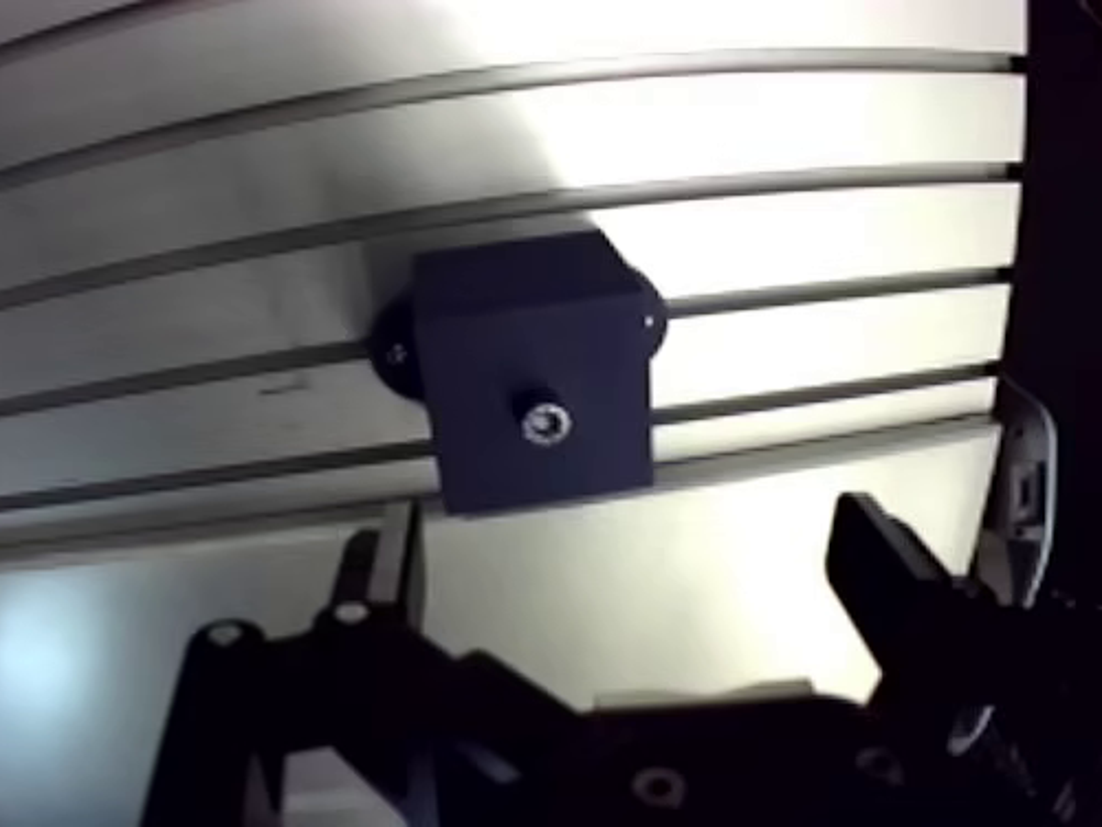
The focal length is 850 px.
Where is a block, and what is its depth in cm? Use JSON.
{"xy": [500, 331], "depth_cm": 26.3}
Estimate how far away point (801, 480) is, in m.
0.371
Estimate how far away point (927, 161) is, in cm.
31.0
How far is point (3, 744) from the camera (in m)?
0.438
